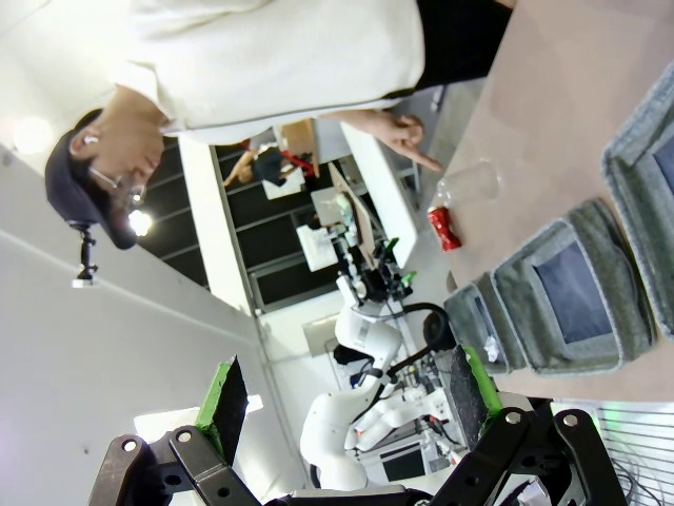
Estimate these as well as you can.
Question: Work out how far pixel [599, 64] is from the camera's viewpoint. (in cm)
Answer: It's 34.1 cm away.

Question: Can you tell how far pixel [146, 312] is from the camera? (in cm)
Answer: The depth is 271.0 cm.

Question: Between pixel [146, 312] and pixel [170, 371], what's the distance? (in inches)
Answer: About 19.3 in.

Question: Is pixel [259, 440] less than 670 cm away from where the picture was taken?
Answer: Yep.

